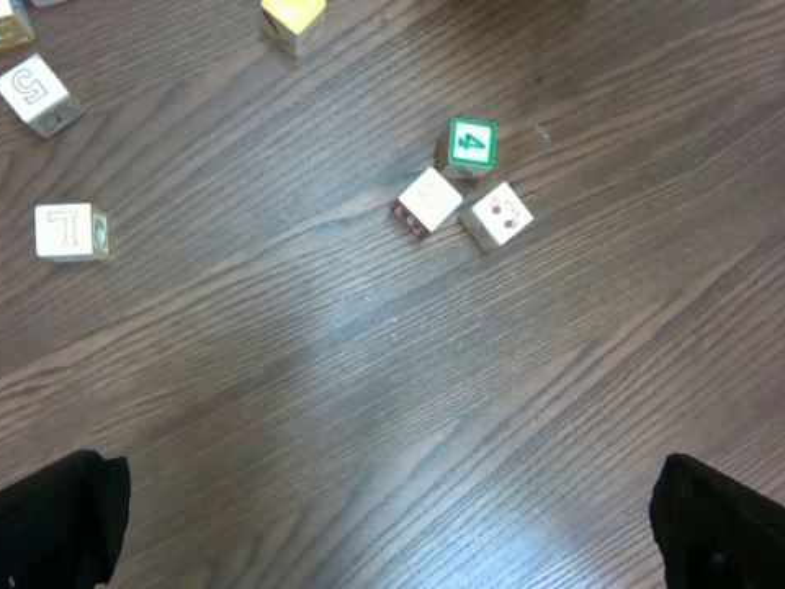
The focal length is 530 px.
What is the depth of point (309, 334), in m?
0.35
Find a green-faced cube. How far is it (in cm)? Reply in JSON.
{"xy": [471, 138], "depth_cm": 33.6}
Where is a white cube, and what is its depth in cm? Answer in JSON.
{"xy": [31, 89], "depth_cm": 30.1}
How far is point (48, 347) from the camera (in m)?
0.33
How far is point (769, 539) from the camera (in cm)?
6.6
